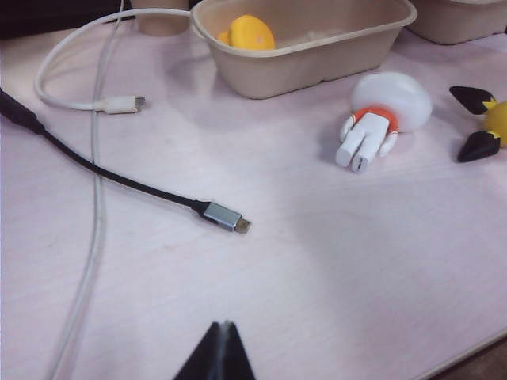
Query: How far left or right of the fingertips is the yellow duck @ (483, 144)?
[1] left 159 millimeters
[2] right 159 millimeters
Result: [2]
Query: Ignoring left-right and up-down, how far ahead of the fingers along the tool axis is the yellow duck @ (483, 144)?
[1] 69 millimeters
[2] 107 millimeters
[3] 167 millimeters
Result: [3]
